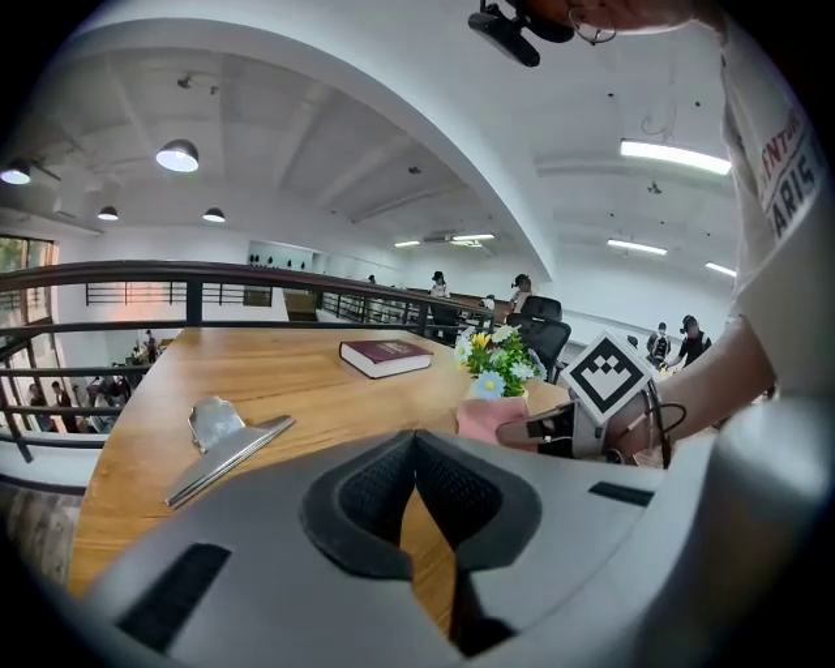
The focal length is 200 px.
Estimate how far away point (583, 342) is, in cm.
410.2
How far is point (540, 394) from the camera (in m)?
0.53
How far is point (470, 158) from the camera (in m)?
1.25
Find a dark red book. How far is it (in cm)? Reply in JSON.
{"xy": [375, 358], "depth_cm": 44.5}
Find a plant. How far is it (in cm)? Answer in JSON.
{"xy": [500, 363], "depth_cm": 29.1}
